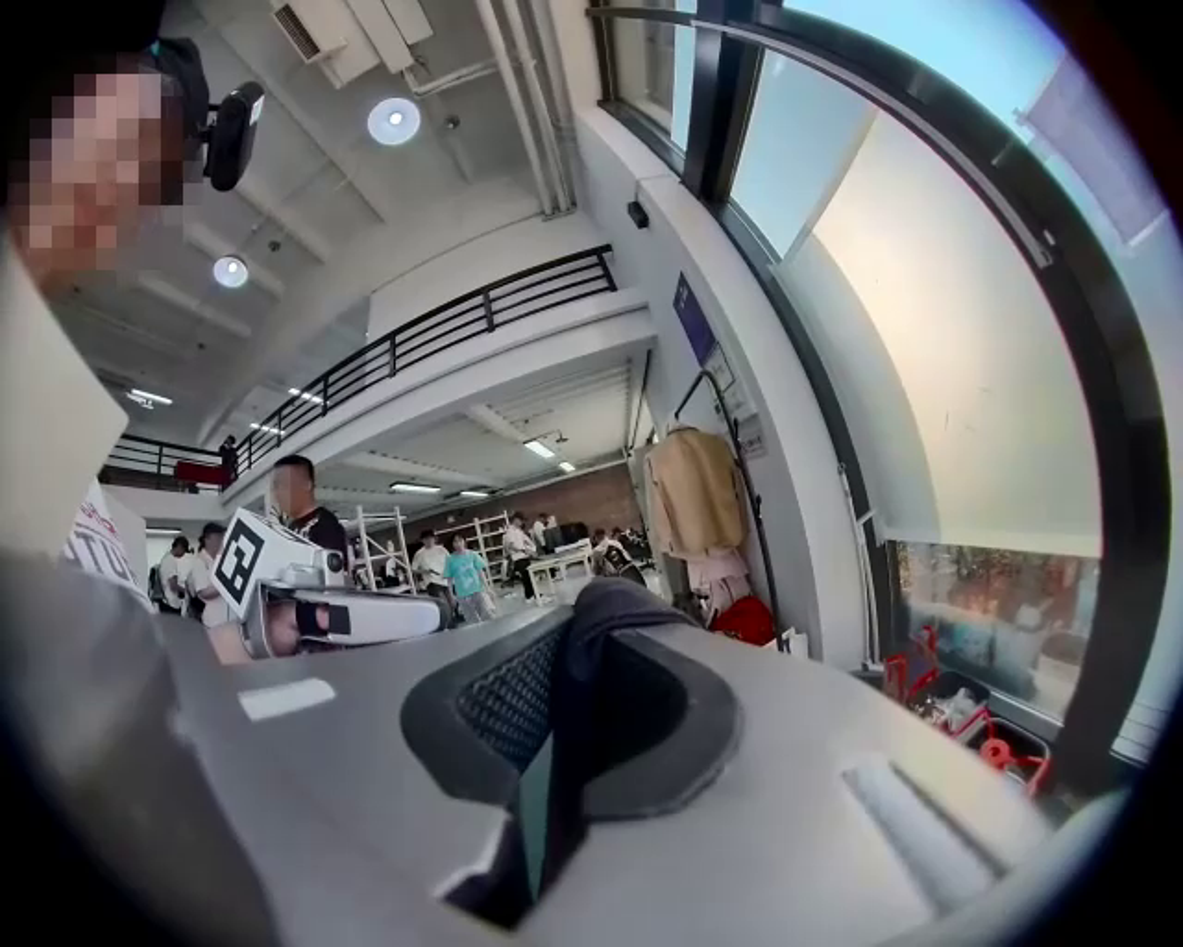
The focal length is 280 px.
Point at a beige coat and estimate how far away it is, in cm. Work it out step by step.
Position in the image: (692, 474)
Opposite edges: (682, 429), (705, 553)
Apparent span = sqrt((705 - 682)**2 + (553 - 429)**2) = 126 px
Real span ~ 75.2 cm
Depth = focal length * real span / apparent span = 280 * 75.2 / 126 = 167.1 cm
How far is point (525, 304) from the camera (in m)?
2.688
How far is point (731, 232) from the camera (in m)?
1.089
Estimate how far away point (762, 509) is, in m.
1.317
